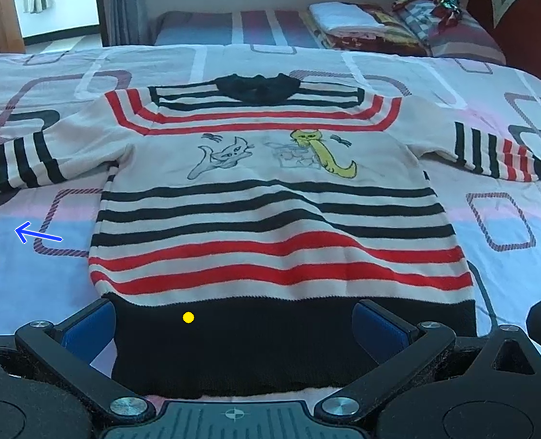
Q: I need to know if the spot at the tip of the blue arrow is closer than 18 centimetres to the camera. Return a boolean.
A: False
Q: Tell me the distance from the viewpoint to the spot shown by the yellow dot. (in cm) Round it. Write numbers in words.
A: Thirty-two centimetres.
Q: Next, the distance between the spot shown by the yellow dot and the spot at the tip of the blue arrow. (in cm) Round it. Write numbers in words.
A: Twenty-five centimetres.
